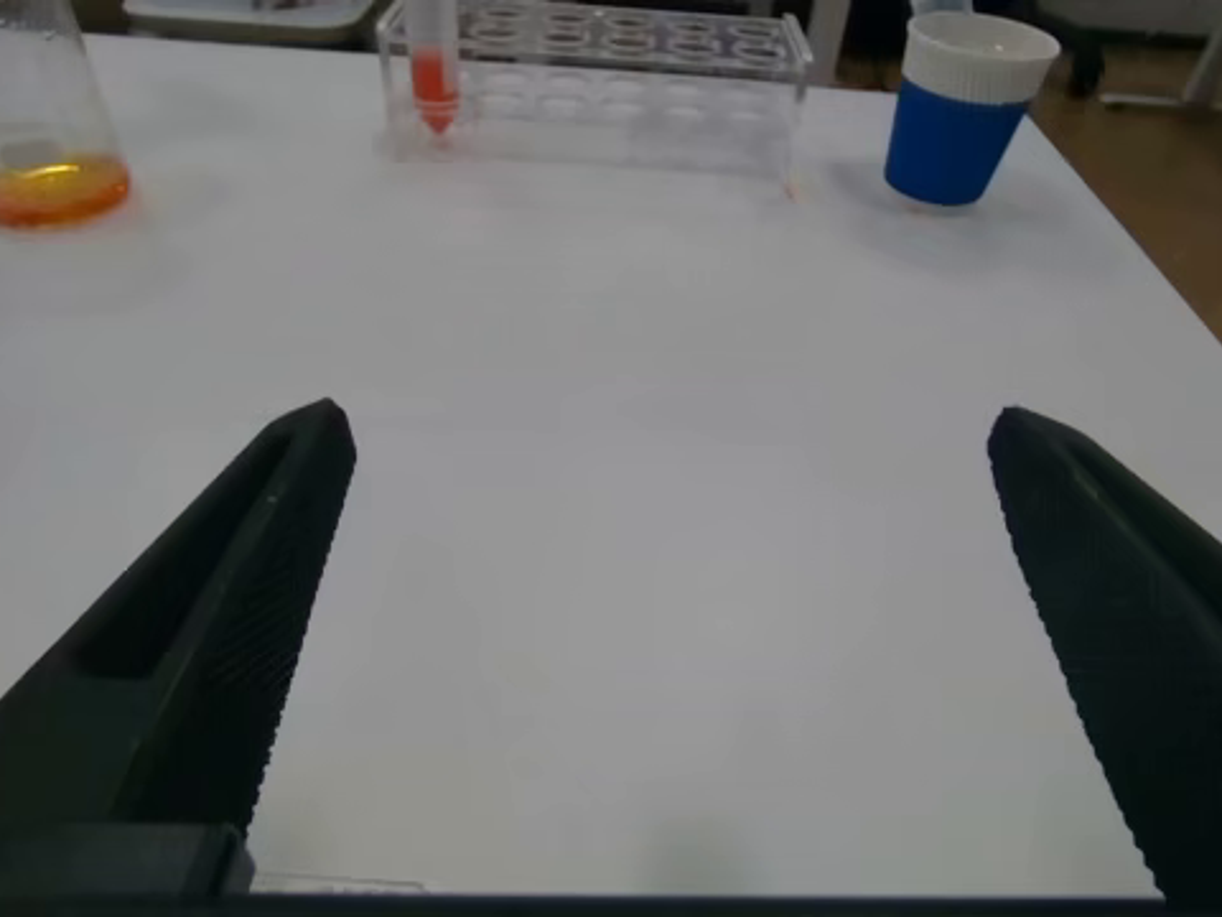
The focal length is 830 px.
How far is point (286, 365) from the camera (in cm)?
35.4
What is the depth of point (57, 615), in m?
0.26
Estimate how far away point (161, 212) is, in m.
0.44
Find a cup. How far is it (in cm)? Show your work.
Position in the image: (981, 54)
Edge pixels: (899, 99), (1020, 119)
Apparent size = √((1020 − 899)² + (119 − 99)²) = 123 px
Real size ≈ 6.4 cm
Distance from the camera = focal length × real size ÷ apparent size = 830 × 6.4 ÷ 123 = 43.2 cm
